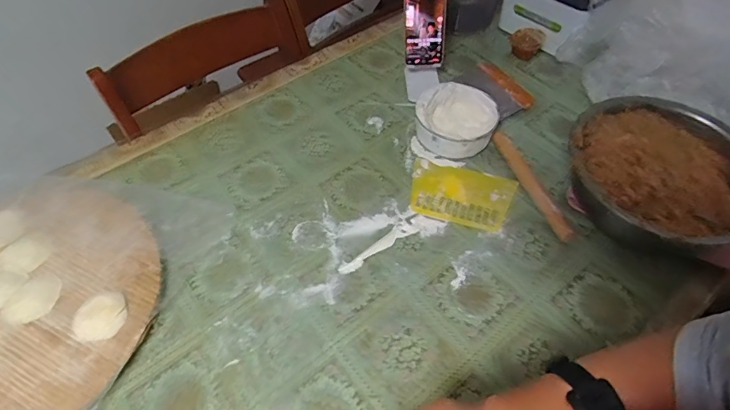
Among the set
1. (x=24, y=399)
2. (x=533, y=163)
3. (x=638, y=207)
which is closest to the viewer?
(x=24, y=399)

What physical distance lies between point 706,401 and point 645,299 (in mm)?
330

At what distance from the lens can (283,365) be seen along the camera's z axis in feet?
1.86

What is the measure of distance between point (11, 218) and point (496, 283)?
73.4cm

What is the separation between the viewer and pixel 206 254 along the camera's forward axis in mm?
654

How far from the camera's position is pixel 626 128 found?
2.210ft

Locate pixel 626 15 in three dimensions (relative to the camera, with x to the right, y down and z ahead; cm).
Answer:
(48.0, -34.8, 80.2)

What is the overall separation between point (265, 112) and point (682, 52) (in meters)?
0.77

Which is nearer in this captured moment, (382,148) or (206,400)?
(206,400)

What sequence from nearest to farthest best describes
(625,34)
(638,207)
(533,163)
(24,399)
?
(24,399) < (638,207) < (533,163) < (625,34)

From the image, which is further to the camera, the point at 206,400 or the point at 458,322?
the point at 458,322

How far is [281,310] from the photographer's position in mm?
601

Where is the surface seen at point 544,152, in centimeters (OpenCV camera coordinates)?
(31.6, -9.2, 77.2)

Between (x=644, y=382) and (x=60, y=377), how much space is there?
0.63m

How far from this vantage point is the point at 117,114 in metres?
0.81

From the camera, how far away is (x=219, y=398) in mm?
538

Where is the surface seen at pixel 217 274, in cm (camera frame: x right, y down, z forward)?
(-21.6, 10.2, 63.9)

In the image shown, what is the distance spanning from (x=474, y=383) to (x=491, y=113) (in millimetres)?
449

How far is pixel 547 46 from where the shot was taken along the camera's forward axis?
0.90 metres

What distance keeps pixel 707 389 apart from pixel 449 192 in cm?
44.1

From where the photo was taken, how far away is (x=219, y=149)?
78.9 cm

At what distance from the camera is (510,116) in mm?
819

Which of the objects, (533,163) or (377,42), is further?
(377,42)
